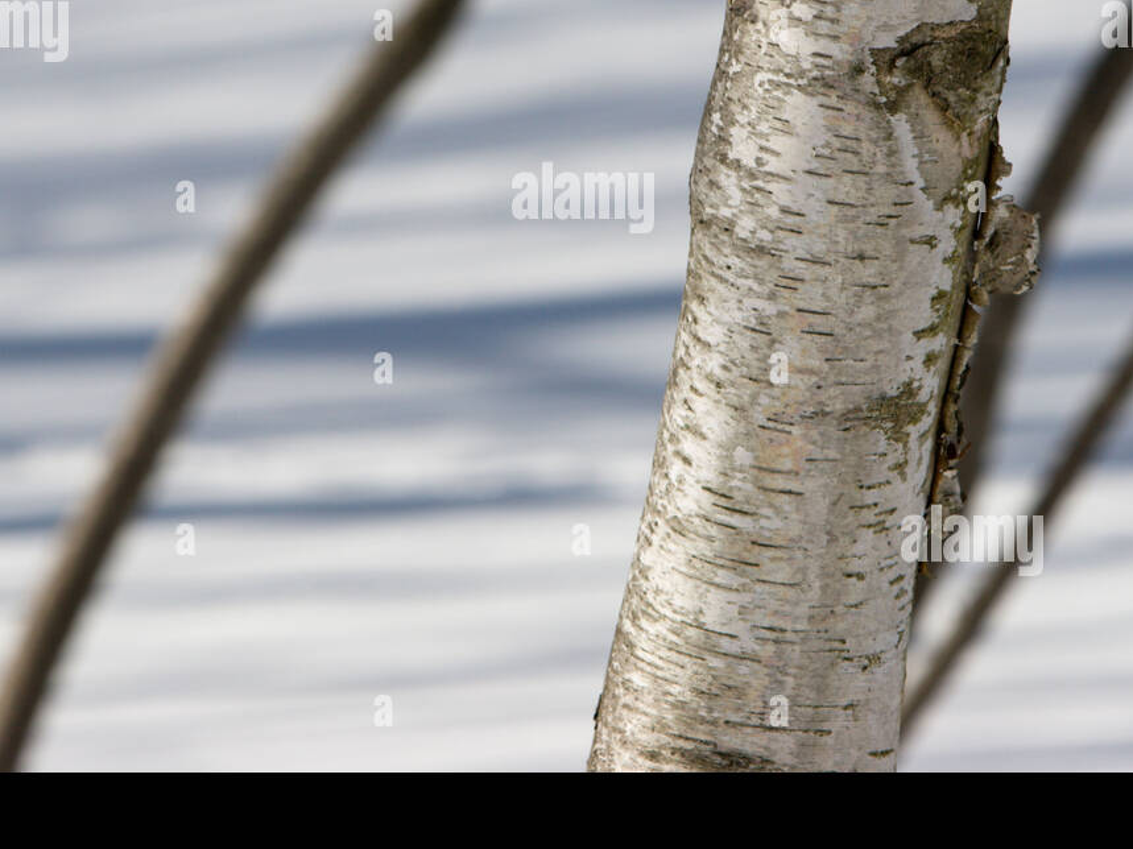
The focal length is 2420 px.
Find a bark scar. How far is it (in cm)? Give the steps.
Location: (987, 278)
Edges: (925, 574), (996, 120)
Apparent span = √((996 - 925)² + (574 - 120)²) = 460 px
True span ≈ 14.6 cm
Distance = focal length × true span / apparent span = 2420 × 14.6 / 460 = 76.8 cm
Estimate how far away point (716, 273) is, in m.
0.755
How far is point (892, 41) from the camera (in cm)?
73.2
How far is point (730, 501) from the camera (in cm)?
75.4
